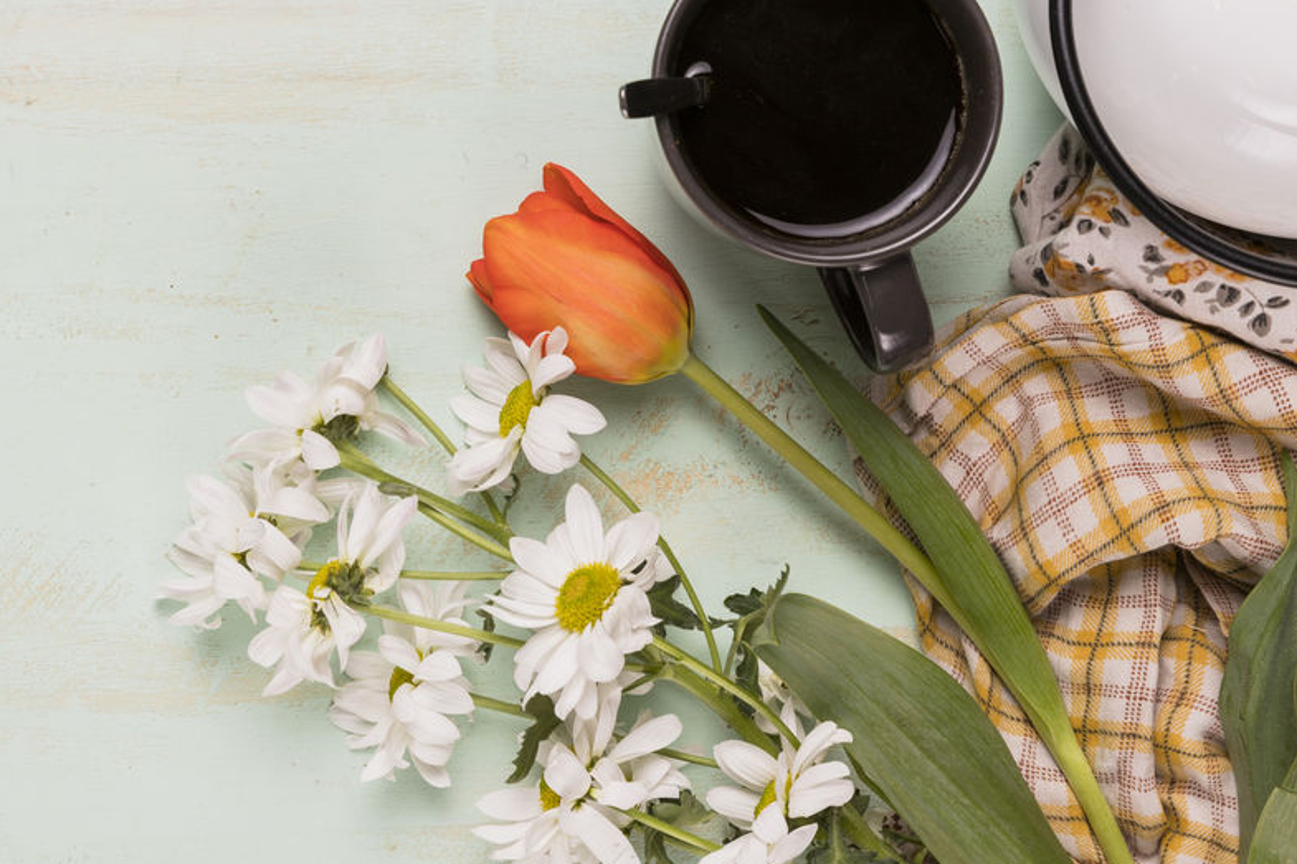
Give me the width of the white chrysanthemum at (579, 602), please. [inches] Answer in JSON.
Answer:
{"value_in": 2}
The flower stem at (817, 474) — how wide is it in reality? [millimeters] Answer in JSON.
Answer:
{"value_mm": 6}
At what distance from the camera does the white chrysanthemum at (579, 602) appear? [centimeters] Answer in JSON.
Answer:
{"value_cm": 43}
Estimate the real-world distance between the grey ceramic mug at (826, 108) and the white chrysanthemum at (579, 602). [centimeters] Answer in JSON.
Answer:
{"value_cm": 14}
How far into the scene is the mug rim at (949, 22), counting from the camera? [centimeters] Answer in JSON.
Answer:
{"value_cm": 44}
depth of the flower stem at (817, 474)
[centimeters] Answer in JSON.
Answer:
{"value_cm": 47}
